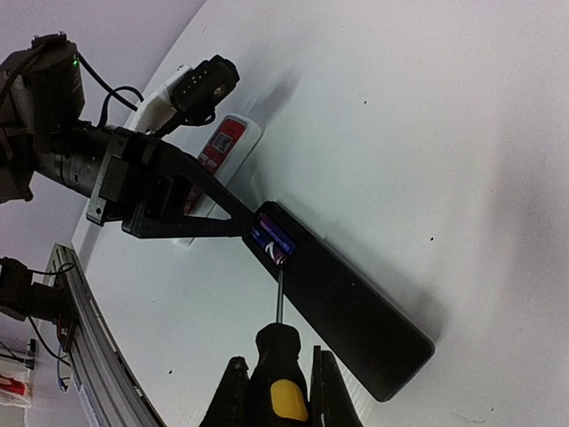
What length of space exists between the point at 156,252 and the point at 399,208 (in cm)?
25.1

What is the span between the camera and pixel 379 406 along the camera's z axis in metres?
0.13

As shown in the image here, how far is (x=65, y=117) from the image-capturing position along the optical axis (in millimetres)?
175

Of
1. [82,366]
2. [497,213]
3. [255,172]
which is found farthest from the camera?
[82,366]

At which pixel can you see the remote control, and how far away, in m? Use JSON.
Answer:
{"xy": [351, 312], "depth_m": 0.149}

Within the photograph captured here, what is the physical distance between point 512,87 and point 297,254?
171 millimetres

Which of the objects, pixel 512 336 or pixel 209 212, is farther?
pixel 209 212

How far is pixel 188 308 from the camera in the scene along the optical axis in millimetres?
245

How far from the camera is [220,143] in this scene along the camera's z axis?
0.27m

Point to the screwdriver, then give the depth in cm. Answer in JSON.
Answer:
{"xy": [279, 361], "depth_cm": 8.7}

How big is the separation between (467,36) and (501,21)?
0.106 ft

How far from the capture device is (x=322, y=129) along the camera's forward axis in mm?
225

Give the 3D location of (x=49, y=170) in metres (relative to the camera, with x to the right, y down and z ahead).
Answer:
(-0.189, -0.035, 0.196)

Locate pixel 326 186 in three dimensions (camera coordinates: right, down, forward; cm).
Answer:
(2.8, -1.8, 20.4)

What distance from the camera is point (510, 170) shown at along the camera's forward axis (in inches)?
5.17

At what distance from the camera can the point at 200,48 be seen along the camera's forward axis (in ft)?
1.58

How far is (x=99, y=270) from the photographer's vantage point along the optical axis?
406 millimetres

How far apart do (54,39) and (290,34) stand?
0.808 ft

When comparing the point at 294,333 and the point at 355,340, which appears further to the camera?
the point at 355,340

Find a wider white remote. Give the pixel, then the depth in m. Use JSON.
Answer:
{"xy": [226, 142], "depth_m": 0.268}
